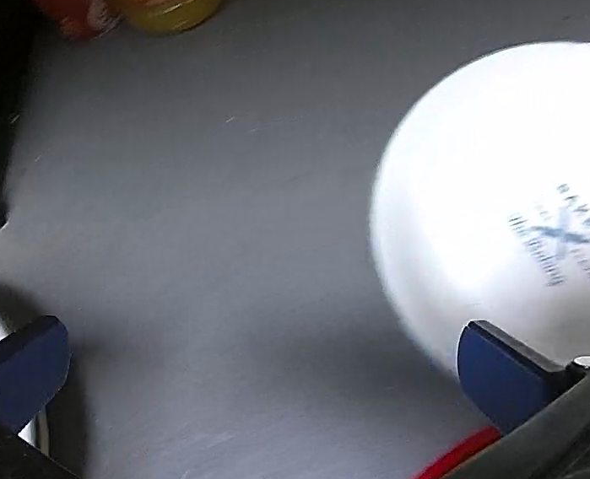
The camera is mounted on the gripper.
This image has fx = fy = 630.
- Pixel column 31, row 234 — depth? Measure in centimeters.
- Around 34.2 cm.
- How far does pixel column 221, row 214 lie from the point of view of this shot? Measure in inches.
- I'd say 12.2 in.
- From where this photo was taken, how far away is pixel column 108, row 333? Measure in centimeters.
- 29.9 cm.
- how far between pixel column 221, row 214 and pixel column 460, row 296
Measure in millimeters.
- approx 124 mm
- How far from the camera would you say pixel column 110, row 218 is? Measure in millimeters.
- It's about 330 mm away.
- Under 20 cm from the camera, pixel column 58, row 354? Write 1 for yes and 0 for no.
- 1
